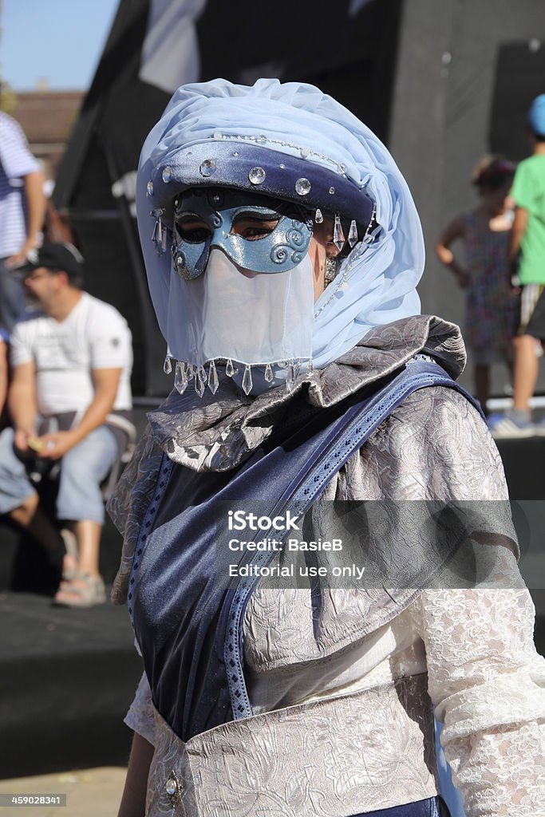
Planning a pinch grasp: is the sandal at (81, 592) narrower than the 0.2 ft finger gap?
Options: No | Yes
No
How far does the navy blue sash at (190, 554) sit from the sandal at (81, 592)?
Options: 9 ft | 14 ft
9 ft
